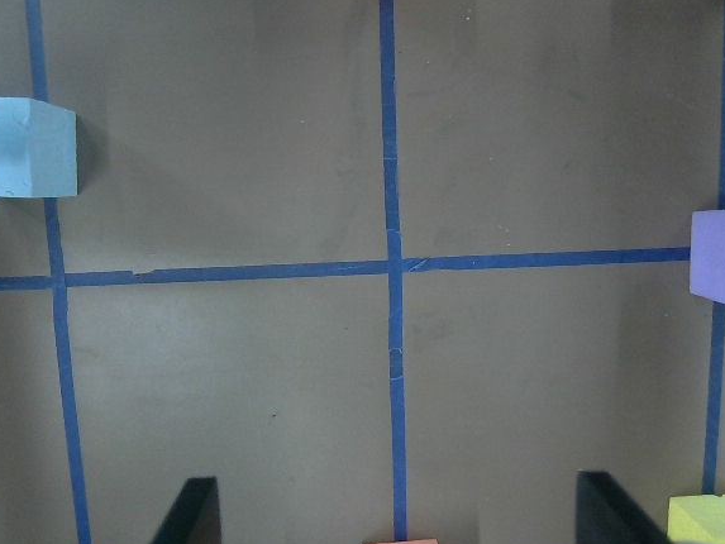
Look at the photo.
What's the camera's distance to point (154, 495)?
44.7 cm
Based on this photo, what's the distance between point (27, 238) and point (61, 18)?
15.6 cm
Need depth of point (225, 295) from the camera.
42.8 cm
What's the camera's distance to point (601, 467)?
45.0 cm
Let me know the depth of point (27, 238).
42.1 cm
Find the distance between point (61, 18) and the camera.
40.2 cm
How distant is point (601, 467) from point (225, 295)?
31.2 cm
